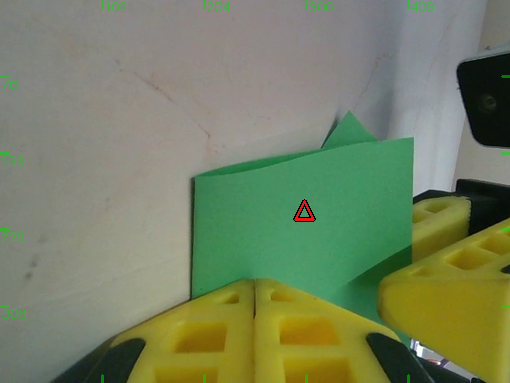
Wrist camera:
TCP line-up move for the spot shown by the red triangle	right by 1.3cm, up by 1.8cm
